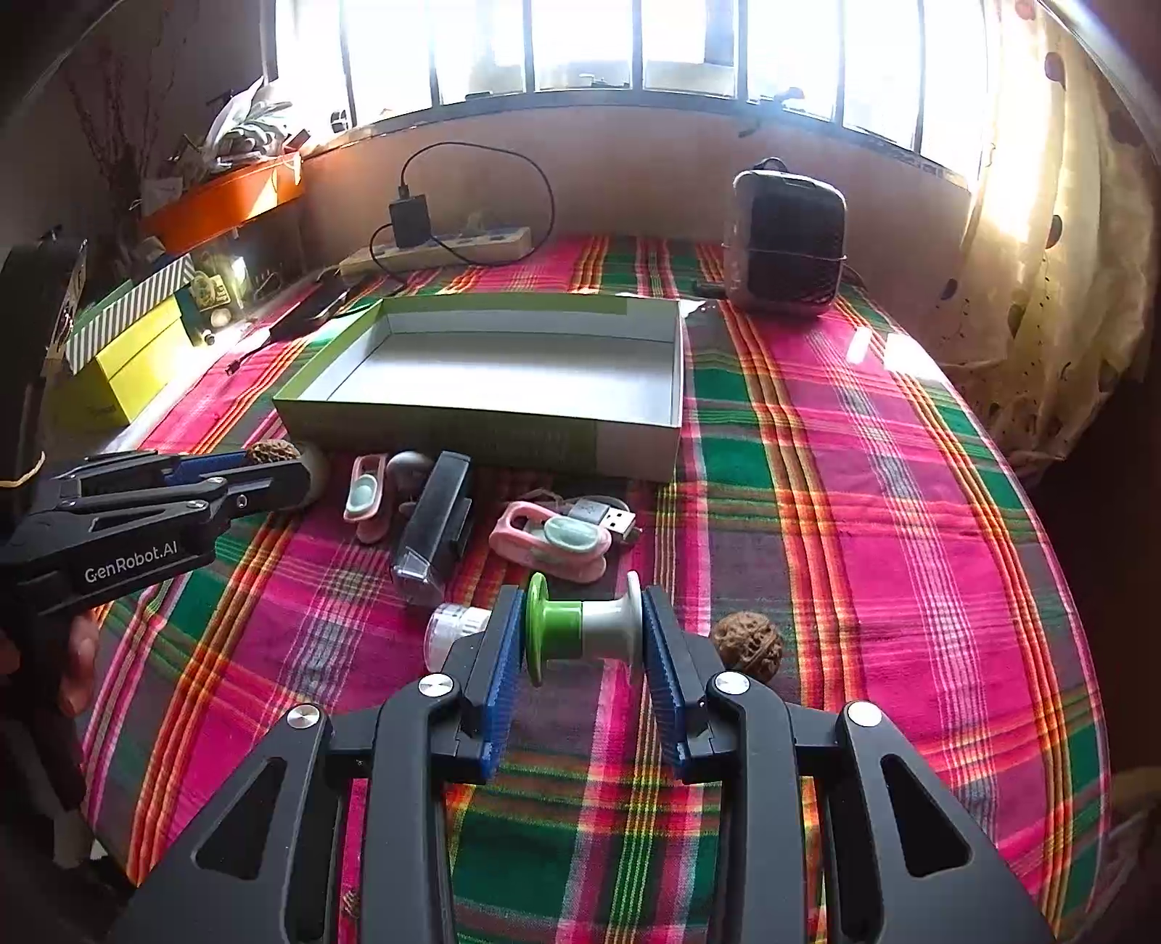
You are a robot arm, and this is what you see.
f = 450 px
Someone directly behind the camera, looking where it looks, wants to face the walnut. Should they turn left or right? Left.
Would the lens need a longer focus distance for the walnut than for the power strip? No.
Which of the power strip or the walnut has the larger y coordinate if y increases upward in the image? The power strip.
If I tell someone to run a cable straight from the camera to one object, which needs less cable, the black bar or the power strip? The black bar.
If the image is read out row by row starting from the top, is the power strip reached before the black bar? Yes.
